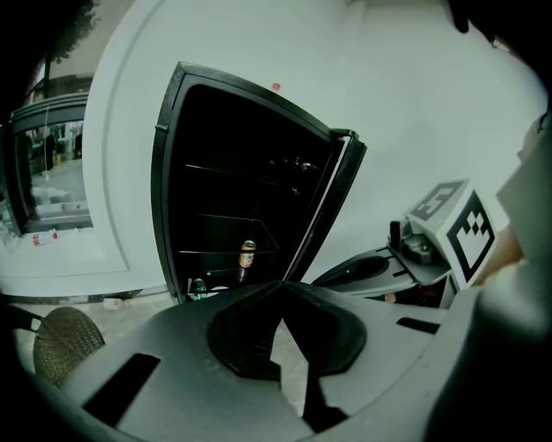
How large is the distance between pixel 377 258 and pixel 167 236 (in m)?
0.338

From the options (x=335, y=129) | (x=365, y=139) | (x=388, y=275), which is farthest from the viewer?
(x=365, y=139)

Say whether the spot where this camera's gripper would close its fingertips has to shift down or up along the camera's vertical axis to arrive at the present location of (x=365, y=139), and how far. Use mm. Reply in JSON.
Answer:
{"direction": "up", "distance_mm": 438}

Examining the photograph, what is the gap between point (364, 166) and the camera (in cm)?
52.3

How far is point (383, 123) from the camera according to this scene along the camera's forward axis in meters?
0.423

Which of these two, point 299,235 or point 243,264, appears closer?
point 299,235

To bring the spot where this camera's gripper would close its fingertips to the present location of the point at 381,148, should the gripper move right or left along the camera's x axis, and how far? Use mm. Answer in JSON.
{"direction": "right", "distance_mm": 453}

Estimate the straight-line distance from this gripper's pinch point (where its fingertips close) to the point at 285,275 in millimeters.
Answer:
369

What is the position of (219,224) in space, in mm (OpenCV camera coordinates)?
(-246, 17, 506)

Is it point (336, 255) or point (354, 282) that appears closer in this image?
point (354, 282)

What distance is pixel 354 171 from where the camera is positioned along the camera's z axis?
0.875 feet

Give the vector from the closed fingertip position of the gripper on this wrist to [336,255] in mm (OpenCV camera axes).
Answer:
(300, 141, 547)

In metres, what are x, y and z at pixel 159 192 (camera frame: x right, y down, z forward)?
(-0.200, -0.047, 0.170)

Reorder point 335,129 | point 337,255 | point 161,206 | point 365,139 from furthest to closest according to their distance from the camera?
point 337,255 → point 365,139 → point 335,129 → point 161,206

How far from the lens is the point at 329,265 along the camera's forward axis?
2.264ft

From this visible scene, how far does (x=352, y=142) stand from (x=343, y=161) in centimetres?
4.9

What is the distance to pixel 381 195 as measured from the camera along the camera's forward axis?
0.489 meters

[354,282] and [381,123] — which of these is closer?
[354,282]

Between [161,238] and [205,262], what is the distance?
48.8 cm

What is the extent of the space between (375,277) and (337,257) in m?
0.624

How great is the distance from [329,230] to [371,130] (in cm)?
55.9

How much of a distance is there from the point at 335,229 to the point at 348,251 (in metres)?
0.132

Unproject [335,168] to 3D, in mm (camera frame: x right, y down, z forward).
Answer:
(136, -124, 289)

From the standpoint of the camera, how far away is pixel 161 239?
0.205 m

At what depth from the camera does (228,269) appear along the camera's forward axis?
708 millimetres

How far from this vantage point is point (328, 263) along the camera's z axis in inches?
27.29

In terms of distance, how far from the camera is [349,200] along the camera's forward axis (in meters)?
0.590
